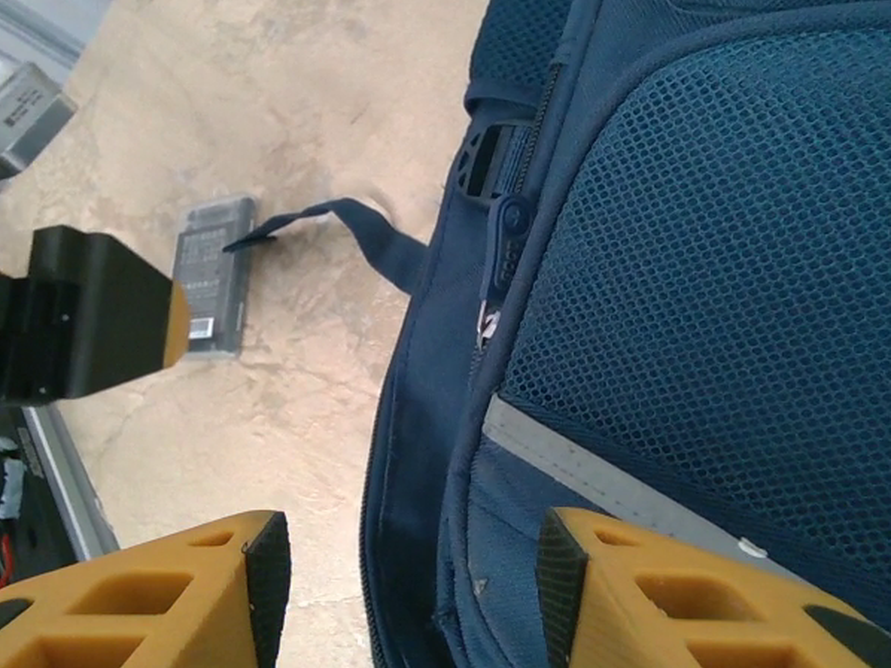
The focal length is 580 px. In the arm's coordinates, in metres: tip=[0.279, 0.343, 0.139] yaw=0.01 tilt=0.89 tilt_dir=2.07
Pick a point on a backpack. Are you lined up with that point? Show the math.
Backpack: pixel (644, 339)
Going straight down, the gripper lands at: (519, 535)
Error right in the image ≈ 0.032 m
Error up in the image ≈ 0.040 m
Image right, in the arm's axes = (cos(yaw), sin(yaw)) = (cos(0.01), sin(0.01)) = (1.000, 0.010)
Image up, in the arm's axes = (-sin(yaw), cos(yaw)) = (-0.010, 1.000)
Move = error right × image right + error up × image up = 0.032 × (1.000, 0.010) + 0.040 × (-0.010, 1.000) = (0.032, 0.040) m
Target = tip + move = (0.279, 0.343) + (0.032, 0.040) = (0.311, 0.383) m
Length of the move = √(0.032² + 0.040²) = 0.051 m
Lined up (within 0.02 m)? 0.051 ≥ 0.02, so no
